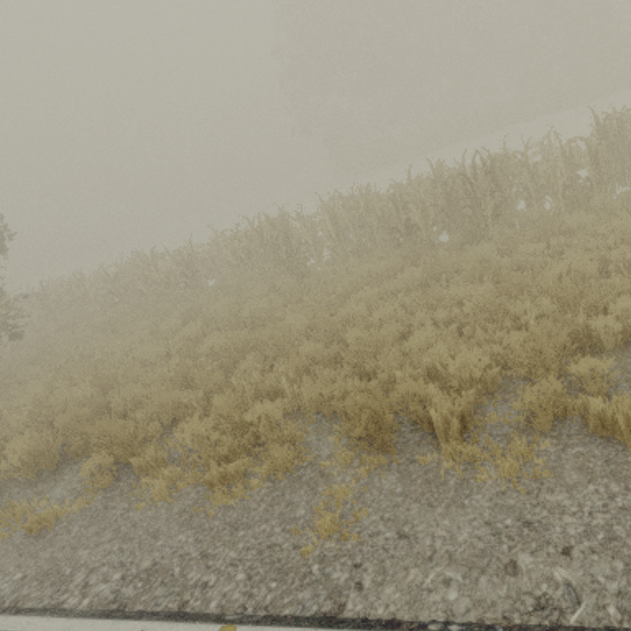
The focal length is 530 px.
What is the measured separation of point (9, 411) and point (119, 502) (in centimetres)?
660

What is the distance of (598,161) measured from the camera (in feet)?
33.1

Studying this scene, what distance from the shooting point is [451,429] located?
489 centimetres

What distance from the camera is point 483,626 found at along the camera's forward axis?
3.19 metres

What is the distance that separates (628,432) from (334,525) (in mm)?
2664

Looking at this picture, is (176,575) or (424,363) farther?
(424,363)

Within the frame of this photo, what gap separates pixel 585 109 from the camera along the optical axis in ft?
96.6

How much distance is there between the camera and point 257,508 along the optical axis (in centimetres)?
542

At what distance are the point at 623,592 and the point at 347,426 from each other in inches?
135

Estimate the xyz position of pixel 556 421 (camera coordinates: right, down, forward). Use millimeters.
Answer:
(2339, 1036, 4932)

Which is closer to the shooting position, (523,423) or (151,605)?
(151,605)

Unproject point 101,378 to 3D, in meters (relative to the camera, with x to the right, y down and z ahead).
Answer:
(-4.26, 1.30, 10.67)

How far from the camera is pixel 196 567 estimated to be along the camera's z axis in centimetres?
489

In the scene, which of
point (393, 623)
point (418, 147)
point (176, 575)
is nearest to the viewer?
point (393, 623)

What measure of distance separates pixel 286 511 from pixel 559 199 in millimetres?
9010

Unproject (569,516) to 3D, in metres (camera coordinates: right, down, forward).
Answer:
(1.94, 1.54, 3.84)

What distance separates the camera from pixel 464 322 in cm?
803

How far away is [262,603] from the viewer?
162 inches

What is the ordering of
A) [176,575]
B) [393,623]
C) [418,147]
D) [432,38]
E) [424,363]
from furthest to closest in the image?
[432,38] → [418,147] → [424,363] → [176,575] → [393,623]

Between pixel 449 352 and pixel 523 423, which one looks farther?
pixel 449 352

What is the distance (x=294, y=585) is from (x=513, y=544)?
1.77 meters

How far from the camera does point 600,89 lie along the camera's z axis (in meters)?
29.7

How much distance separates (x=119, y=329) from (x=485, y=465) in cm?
1362
